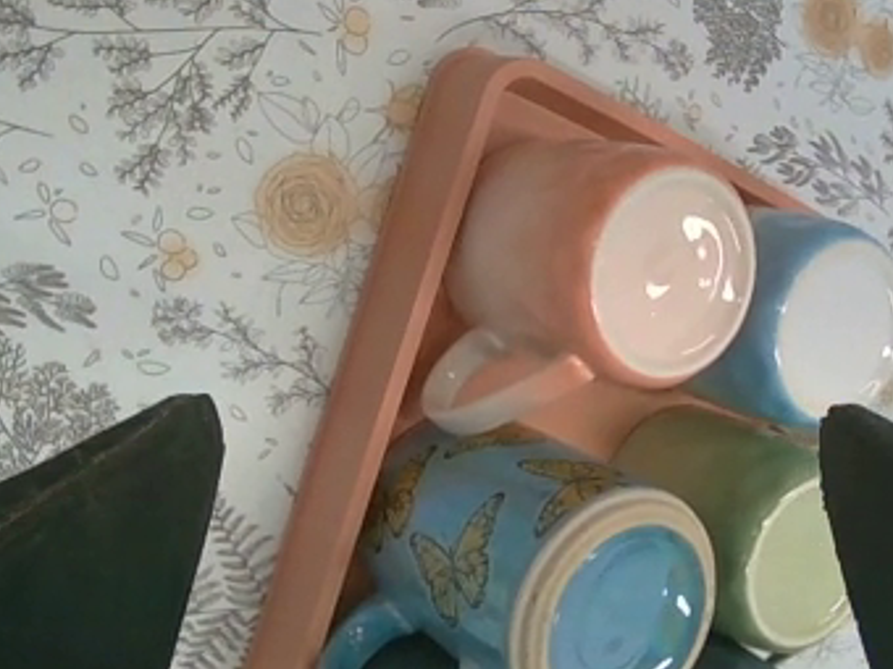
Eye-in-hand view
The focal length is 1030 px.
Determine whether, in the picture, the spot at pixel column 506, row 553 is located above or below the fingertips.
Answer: Below
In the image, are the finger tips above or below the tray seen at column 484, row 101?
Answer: Below
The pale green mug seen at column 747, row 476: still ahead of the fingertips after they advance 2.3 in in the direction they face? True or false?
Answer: True
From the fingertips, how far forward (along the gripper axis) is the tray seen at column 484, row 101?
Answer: ~8.5 in
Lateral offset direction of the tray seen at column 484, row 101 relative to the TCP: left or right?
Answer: Left
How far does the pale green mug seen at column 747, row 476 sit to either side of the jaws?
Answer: 3.4 in to the right
